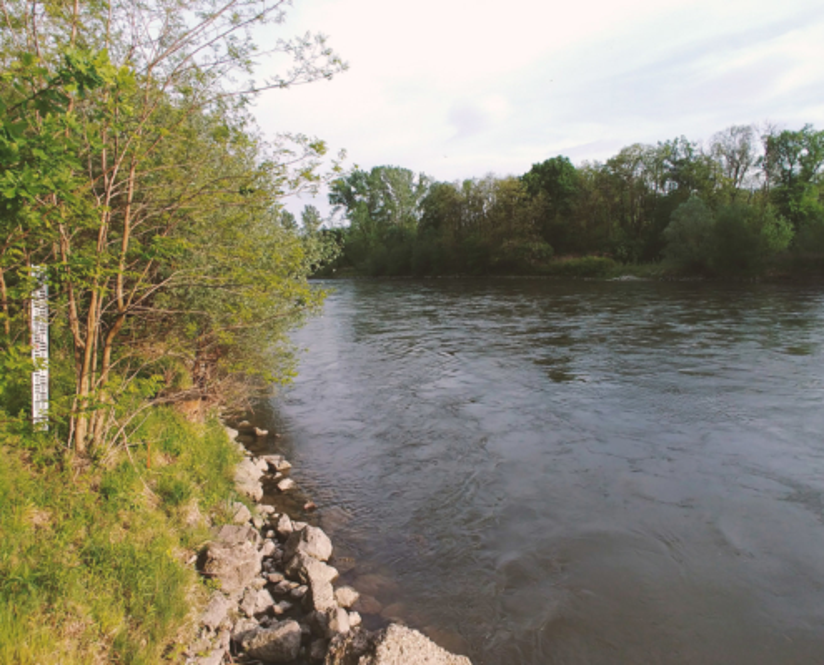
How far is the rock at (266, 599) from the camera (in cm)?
594.5
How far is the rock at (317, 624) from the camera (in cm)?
555.9
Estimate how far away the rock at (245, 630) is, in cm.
539.6
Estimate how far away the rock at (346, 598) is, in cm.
625.4
